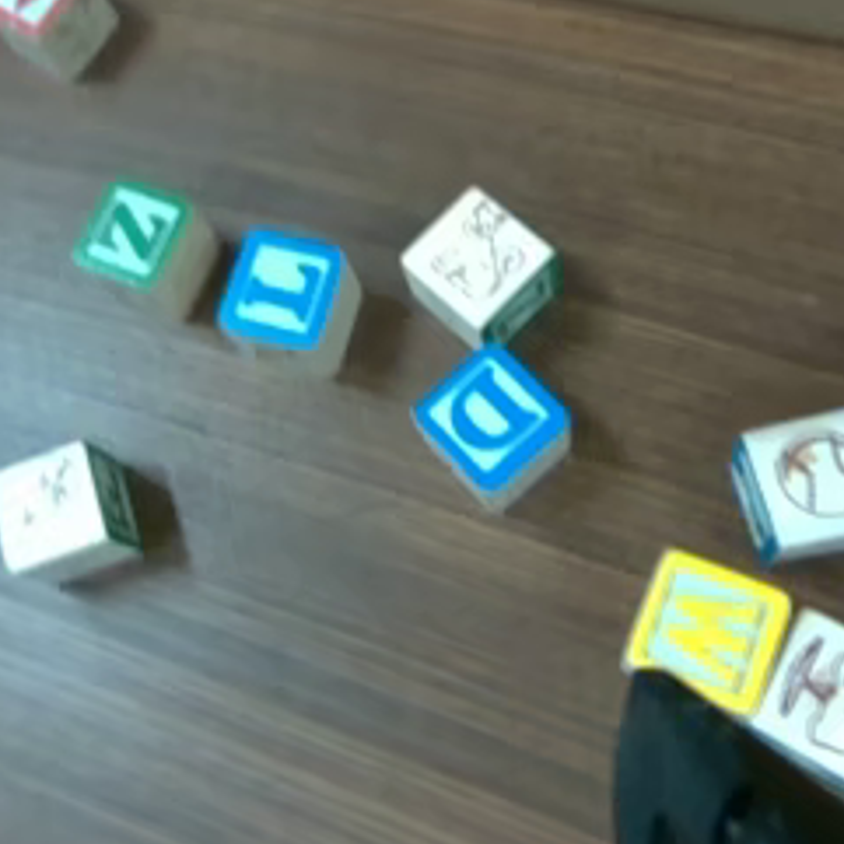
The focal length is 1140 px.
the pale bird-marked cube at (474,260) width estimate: 1.4 inches.
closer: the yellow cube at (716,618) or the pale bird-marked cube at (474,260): The yellow cube.
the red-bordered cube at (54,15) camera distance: 14.7 inches.
